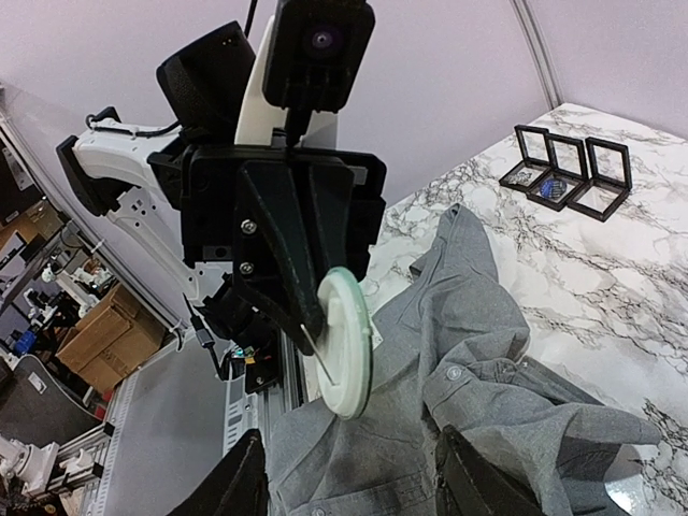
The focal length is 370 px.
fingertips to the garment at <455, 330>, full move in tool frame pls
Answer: Right by 12.2 cm, down by 15.1 cm and forward by 25.7 cm
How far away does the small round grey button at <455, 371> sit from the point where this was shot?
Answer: Approximately 27.5 cm
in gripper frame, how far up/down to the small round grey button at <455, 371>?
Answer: Down by 11.1 cm
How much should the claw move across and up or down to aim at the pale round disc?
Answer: Left by 0.1 cm and up by 2.9 cm
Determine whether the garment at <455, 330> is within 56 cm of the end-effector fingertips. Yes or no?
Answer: Yes
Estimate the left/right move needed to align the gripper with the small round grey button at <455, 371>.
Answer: Right by 8.7 cm
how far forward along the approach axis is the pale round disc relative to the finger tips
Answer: Approximately 1.1 cm
